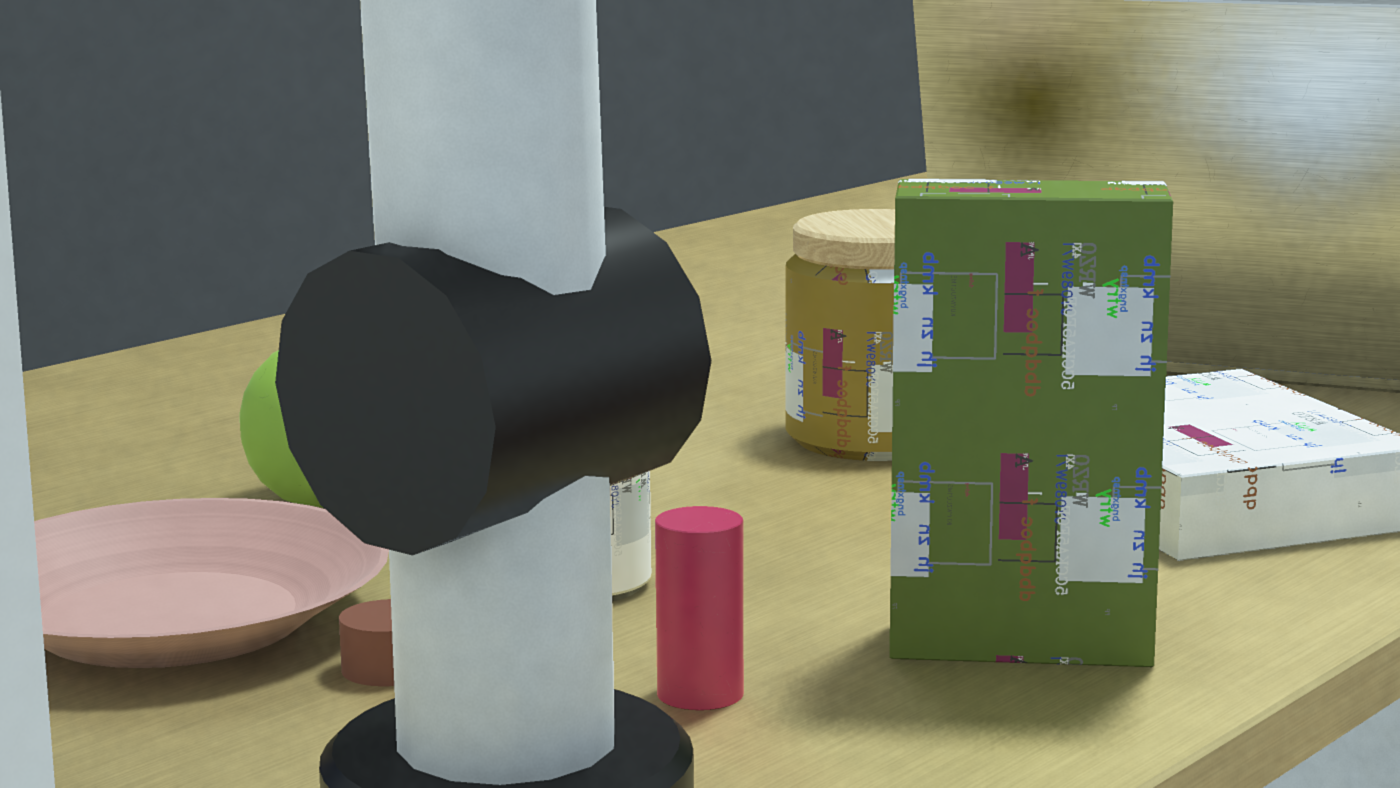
Which one is closer to the lens, the plate at 190,578 or the cylinder at 699,607, in this image?
=> cylinder
What is the Euclidean distance between the surface at 1279,333 and the surface at 1306,475 (millimetres)? Just the number.
=> 273
Can you estimate how far the box at 1269,468 is from the cylinder at 699,607 (millimetres)? Just the number.
=> 294
In terms of depth, which comes first from the camera: the box at 1269,468 or the surface at 141,186?
=> box at 1269,468
Please tell me the depth of the surface at 1184,415 as seen from the camera. Report lengths in millimetres. Just the number.
=> 1098
